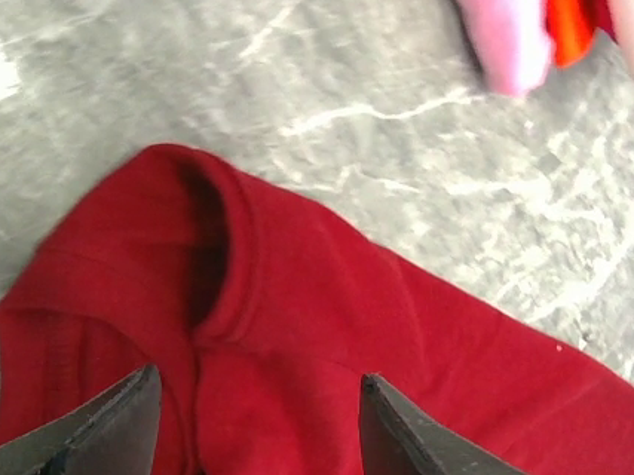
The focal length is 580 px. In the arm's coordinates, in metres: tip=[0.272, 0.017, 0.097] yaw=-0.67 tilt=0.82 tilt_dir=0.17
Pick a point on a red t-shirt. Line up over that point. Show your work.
Red t-shirt: pixel (189, 267)
Spot straight below the gripper: (141, 311)
Offset right in the picture ≈ 0.019 m
Offset up in the picture ≈ 0.014 m
Picture right, in the arm's axes = (cos(yaw), sin(yaw)) = (cos(-0.67), sin(-0.67)) = (0.784, -0.621)
Picture up, in the arm's axes = (-sin(yaw), cos(yaw)) = (0.621, 0.784)
Move = offset right * picture right + offset up * picture up = 0.019 * (0.784, -0.621) + 0.014 * (0.621, 0.784) = (0.024, -0.001) m
Goal = tip + move = (0.272, 0.017) + (0.024, -0.001) = (0.296, 0.016) m
Distance to move = sqrt(0.024^2 + (-0.001)^2) = 0.024 m
Lined up before moving (within 0.02 m)? 0.024 >= 0.02, so no
